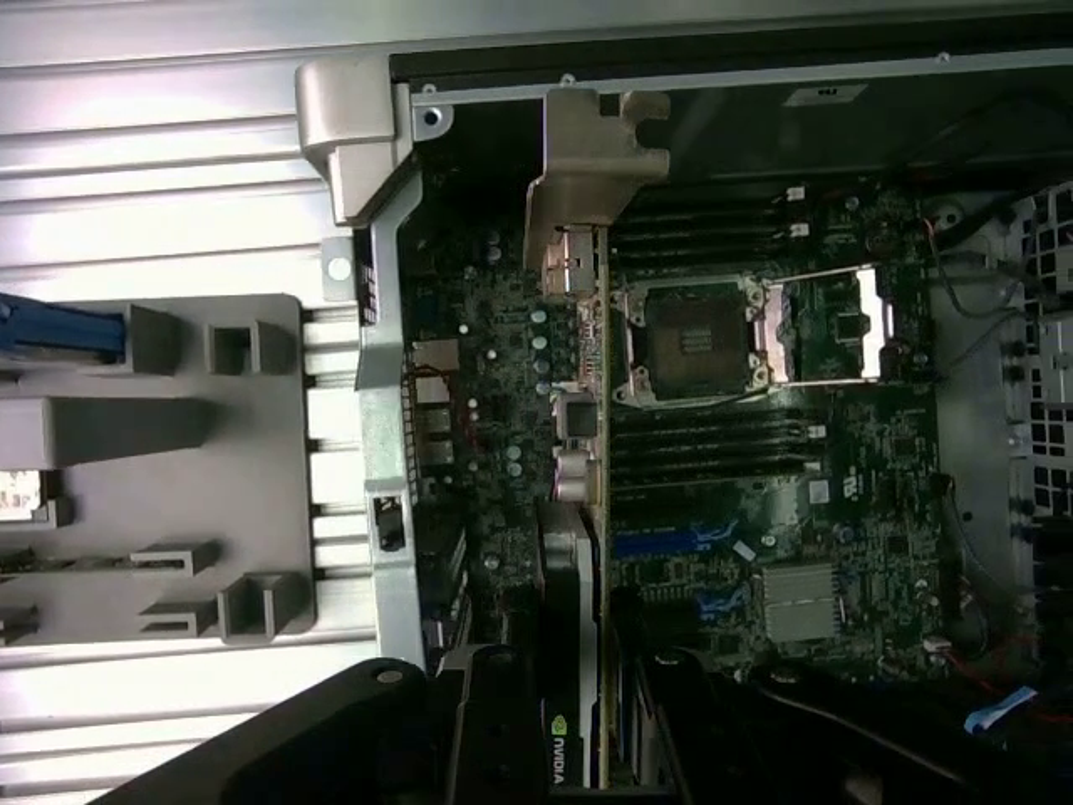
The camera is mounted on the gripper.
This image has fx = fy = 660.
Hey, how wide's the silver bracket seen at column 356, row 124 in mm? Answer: 41 mm
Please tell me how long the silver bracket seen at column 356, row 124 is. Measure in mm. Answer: 58 mm
